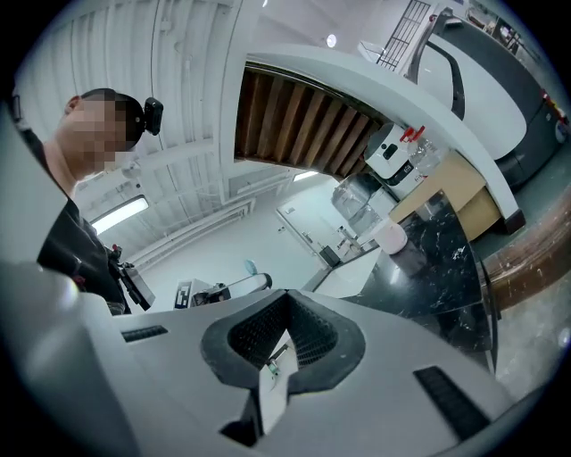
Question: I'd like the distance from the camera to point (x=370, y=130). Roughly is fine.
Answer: about 1.8 metres

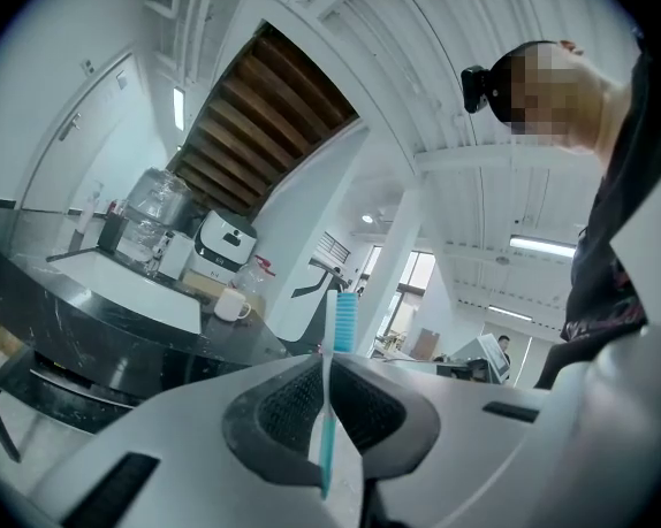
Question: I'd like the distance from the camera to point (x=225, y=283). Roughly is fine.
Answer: about 1.5 metres

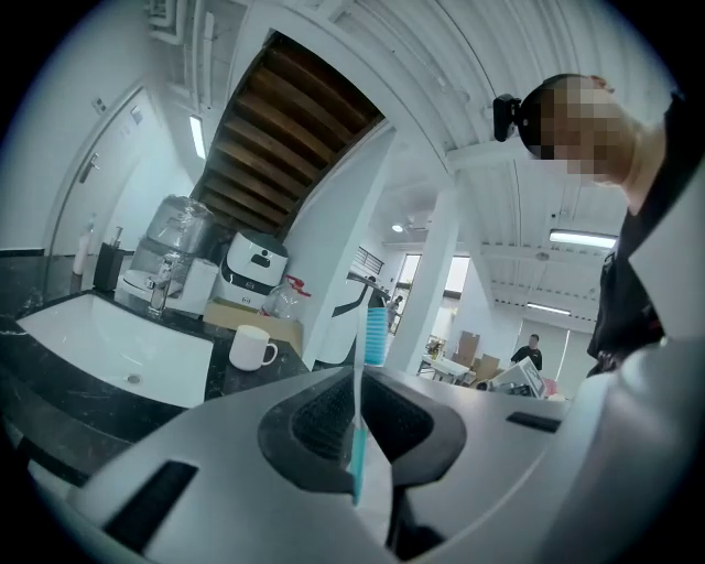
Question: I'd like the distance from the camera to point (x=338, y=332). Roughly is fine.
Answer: about 1.4 metres

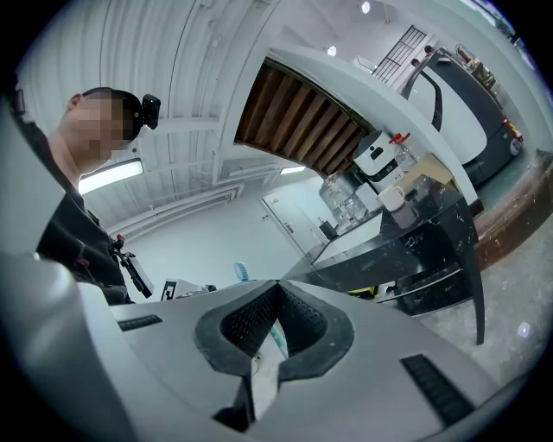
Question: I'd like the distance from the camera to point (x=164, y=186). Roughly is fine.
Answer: about 1.7 metres

